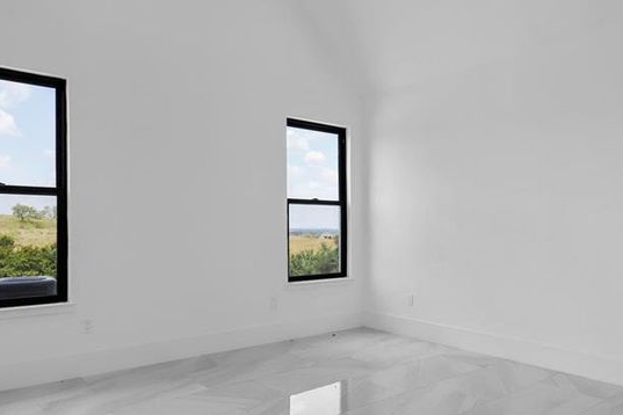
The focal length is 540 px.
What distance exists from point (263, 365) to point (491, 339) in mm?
1946

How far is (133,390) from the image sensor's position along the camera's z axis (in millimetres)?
3775

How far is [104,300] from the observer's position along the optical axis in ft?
13.9

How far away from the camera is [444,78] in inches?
198

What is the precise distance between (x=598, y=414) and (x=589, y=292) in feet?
3.47

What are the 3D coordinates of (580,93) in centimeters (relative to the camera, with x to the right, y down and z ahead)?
(203, -86, 399)

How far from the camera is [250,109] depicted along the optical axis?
505 centimetres

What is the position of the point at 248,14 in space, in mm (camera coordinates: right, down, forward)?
(-550, -1730, 4978)

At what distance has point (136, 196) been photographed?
4.39 meters

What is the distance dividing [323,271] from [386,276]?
2.21 feet

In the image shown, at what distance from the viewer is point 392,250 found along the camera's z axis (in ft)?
18.4

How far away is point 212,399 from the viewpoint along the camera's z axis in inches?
140

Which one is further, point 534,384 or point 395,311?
point 395,311

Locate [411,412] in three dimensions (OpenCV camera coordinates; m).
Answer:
(0.61, 1.25, 3.26)

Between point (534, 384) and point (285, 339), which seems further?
point (285, 339)

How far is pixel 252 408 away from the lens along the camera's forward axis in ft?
11.0

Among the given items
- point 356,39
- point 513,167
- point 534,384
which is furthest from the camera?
point 356,39

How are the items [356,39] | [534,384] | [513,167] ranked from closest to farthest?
[534,384] < [513,167] < [356,39]

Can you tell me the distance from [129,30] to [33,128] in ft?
3.40

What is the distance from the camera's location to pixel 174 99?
4.60 meters

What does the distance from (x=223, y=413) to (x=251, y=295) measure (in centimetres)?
179

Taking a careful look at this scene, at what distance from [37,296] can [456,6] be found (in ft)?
12.7

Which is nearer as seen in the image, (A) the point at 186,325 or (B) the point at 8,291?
(B) the point at 8,291
